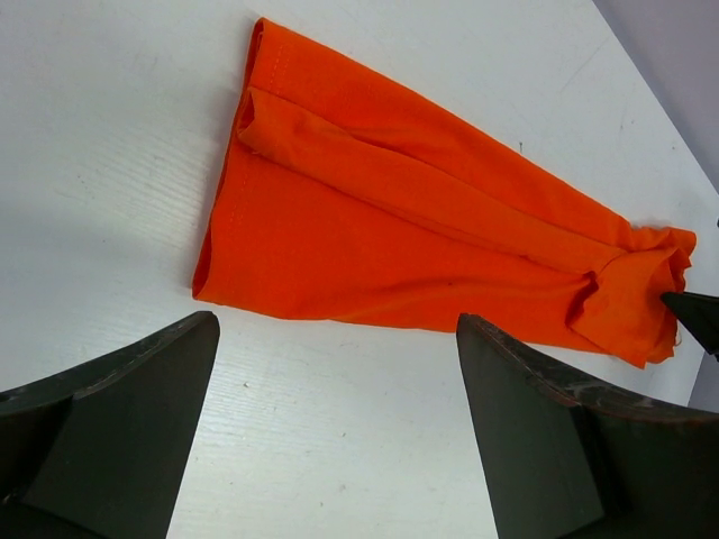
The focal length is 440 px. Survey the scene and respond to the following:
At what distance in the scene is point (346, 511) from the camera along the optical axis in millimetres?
349

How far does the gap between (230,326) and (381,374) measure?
0.131 meters

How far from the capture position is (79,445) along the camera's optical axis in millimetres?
76

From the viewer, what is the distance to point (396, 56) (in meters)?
0.312

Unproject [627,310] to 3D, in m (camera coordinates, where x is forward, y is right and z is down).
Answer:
(0.498, 0.315, 0.042)

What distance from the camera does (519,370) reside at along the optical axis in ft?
0.305

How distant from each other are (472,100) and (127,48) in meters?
0.253

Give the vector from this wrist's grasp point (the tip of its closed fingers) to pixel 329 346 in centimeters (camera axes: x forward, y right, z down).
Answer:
(16.8, -1.0, 3.5)

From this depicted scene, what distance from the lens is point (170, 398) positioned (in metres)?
0.113

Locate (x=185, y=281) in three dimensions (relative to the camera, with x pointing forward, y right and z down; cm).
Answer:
(25.7, -9.6, 0.4)

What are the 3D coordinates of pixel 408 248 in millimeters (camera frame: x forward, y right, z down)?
(333, 43, -19)

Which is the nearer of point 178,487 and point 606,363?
point 178,487

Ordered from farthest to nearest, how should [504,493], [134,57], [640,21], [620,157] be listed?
[620,157] > [640,21] > [134,57] > [504,493]

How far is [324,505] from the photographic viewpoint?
336 millimetres

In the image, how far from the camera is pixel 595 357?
527mm

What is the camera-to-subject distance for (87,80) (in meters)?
0.217

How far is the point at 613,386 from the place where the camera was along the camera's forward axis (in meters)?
0.081

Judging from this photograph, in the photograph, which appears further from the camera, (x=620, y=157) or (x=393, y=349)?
(x=620, y=157)

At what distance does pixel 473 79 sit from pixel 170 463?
350mm

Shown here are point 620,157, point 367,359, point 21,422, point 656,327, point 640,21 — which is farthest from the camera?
point 656,327

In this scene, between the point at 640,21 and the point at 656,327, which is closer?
the point at 640,21

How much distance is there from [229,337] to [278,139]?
0.407ft

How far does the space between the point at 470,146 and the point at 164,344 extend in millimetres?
306

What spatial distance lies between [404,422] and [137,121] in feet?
0.963

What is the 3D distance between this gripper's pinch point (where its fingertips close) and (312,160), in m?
0.138

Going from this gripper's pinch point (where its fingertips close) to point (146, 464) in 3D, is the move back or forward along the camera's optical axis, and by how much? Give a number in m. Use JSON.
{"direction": "back", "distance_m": 0.049}

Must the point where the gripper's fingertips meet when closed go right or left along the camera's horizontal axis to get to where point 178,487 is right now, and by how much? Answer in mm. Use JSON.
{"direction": "left", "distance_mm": 42}
